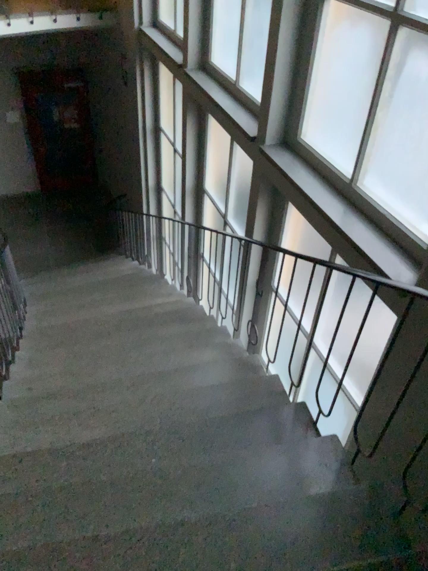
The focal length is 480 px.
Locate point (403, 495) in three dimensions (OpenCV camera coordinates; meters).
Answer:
(0.80, 0.91, 2.00)

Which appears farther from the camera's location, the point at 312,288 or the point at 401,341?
the point at 312,288

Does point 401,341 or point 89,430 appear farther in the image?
point 89,430

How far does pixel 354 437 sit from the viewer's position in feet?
6.95

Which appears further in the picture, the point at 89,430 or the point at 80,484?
the point at 89,430

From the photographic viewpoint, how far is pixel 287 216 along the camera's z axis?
3.56 m

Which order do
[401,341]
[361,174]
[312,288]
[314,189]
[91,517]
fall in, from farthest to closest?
[312,288]
[314,189]
[361,174]
[401,341]
[91,517]

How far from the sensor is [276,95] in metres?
3.04

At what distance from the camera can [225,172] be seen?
4.19 metres

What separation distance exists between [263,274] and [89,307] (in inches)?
76.8

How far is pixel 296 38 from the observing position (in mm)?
2785

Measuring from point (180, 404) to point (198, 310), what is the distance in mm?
1926

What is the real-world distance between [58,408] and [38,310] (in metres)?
2.23

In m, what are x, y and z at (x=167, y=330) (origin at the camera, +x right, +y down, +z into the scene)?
(-0.37, 0.41, 3.89)

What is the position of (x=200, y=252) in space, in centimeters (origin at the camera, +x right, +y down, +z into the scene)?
(-12, -27, 472)

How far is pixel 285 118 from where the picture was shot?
3.06 metres

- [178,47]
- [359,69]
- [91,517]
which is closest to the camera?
[91,517]

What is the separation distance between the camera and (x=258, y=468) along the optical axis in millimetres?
1972

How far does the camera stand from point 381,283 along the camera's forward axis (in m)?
2.09

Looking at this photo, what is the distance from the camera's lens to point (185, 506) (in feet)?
5.74

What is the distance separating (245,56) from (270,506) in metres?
3.05

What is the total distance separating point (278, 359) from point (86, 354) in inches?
56.8

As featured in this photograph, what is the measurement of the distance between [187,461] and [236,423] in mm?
387
